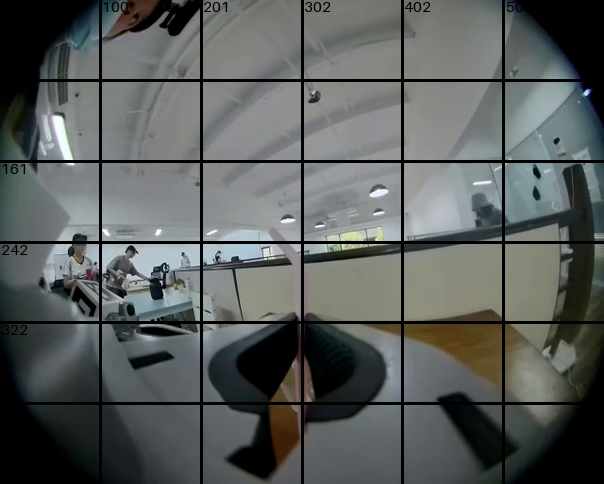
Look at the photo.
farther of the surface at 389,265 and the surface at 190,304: the surface at 190,304
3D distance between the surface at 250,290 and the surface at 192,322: 1.66 m
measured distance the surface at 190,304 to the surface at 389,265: 1.43 m
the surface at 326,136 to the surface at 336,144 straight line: 0.39 m
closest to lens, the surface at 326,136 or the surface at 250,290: the surface at 250,290
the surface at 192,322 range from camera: 1.54 m
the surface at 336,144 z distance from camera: 3.19 m
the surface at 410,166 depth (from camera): 3.49 m
